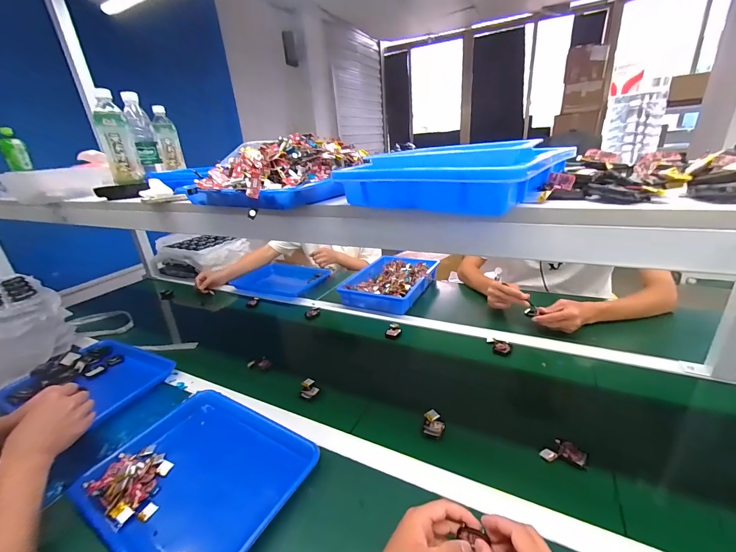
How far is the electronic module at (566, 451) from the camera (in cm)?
52.1
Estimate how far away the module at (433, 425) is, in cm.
59.0
